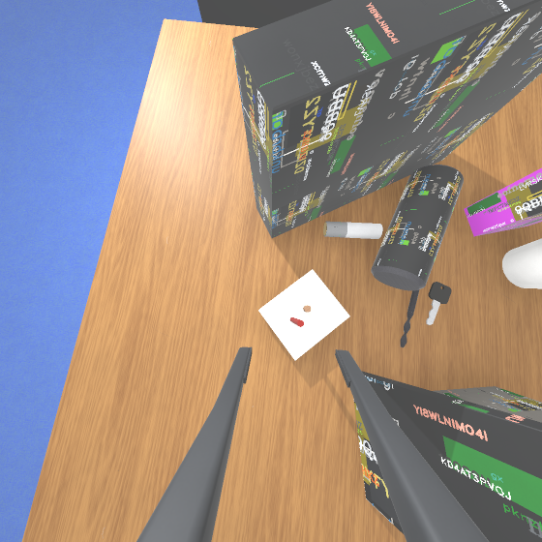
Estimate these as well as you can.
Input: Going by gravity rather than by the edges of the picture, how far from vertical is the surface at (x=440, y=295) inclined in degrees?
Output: 90
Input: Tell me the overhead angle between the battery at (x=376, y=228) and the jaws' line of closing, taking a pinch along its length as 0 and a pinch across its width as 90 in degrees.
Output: 1
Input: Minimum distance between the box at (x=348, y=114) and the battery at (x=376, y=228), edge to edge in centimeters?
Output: 1.1
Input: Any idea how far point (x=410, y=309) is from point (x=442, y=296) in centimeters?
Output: 4.3
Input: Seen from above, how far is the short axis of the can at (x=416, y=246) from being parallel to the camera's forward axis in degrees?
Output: 64
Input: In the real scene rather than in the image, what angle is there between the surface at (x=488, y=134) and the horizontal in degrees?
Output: 0
